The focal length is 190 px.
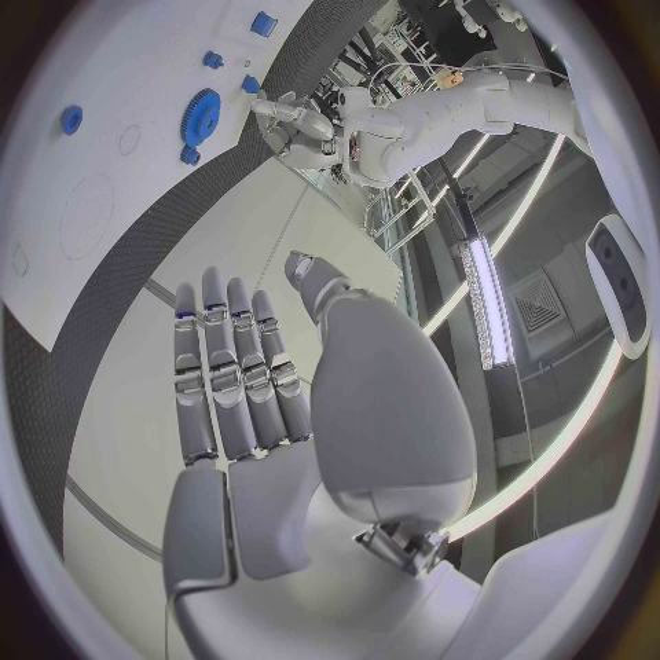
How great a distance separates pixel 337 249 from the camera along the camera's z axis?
1.440m

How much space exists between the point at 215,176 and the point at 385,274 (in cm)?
153.5

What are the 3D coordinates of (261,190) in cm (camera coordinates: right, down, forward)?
(-45.5, -82.2, 117.9)

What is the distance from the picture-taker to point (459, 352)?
2030 millimetres

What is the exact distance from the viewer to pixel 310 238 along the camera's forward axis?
1.366 metres

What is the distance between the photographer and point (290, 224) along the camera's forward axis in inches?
51.53

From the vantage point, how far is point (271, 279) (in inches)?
51.62

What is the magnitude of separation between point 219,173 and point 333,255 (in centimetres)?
118.3

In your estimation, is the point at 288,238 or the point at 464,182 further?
the point at 464,182

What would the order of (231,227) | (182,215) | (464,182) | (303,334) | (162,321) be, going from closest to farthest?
(182,215) → (162,321) → (231,227) → (303,334) → (464,182)

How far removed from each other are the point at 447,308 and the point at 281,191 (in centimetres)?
170.5

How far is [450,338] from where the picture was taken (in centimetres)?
217.9

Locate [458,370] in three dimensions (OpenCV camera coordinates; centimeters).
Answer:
(170.2, 40.8, 198.5)

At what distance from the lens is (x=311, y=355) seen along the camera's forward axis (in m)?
1.477

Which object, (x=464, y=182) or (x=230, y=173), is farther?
(x=464, y=182)

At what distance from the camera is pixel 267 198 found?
120.5cm

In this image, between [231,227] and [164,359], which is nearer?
[164,359]

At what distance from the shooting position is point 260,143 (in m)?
0.400

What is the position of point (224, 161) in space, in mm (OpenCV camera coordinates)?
(-207, -282, 296)

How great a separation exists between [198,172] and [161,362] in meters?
1.112

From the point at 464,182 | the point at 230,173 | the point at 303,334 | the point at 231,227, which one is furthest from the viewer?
the point at 464,182

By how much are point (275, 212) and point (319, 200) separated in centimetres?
35.1
